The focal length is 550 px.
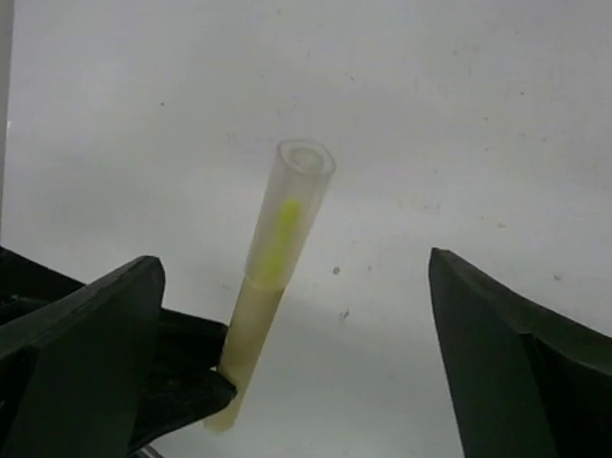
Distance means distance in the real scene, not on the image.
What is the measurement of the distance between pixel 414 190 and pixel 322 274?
0.275 feet

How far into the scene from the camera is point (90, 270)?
0.540 m

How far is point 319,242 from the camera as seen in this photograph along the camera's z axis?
1.117ft

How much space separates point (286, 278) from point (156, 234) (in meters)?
0.348

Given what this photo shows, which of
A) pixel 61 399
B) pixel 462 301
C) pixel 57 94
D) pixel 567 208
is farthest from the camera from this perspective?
pixel 57 94

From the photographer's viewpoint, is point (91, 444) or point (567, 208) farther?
point (567, 208)

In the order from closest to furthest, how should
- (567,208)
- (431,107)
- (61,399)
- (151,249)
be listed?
(61,399)
(567,208)
(431,107)
(151,249)

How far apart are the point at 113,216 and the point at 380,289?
0.966 ft

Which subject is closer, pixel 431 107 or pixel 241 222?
pixel 431 107

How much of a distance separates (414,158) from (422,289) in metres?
0.071

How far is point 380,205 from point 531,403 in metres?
0.232

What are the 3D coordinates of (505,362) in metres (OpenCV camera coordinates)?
(0.033, 0.022, 0.092)

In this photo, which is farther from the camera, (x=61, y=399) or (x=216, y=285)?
(x=216, y=285)

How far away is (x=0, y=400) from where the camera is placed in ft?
0.245

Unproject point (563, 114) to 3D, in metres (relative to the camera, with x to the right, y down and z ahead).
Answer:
(0.116, -0.051, 0.240)

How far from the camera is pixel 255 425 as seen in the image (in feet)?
1.286

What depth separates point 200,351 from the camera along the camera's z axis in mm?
168

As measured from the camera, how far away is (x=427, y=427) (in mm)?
299

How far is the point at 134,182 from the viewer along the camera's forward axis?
47.7cm

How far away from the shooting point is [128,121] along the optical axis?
0.477 meters

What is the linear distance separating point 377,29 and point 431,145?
0.246ft

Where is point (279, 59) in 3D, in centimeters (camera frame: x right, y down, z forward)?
(-1.7, -11.1, 35.2)

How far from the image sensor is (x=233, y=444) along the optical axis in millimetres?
411
